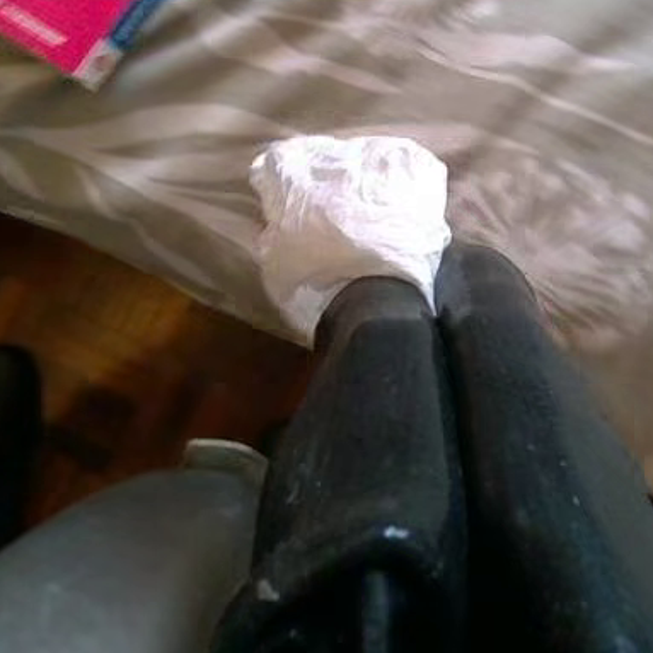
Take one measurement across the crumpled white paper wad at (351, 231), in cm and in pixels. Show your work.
Real size ≈ 2.8 cm
Edges: (258, 240), (446, 223)
Size in pixels = √((446 − 258)² + (240 − 223)²) = 189 px
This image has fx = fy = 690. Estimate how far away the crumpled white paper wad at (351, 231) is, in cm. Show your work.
Depth = focal length × real size ÷ size in pixels = 690 × 2.8 ÷ 189 = 10.2 cm
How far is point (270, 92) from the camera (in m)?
0.248
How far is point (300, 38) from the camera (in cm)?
24.7
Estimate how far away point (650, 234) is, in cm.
25.7
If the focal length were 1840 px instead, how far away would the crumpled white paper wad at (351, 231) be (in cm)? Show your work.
Depth = focal length × real size ÷ size in pixels = 1840 × 2.8 ÷ 189 = 27.3 cm
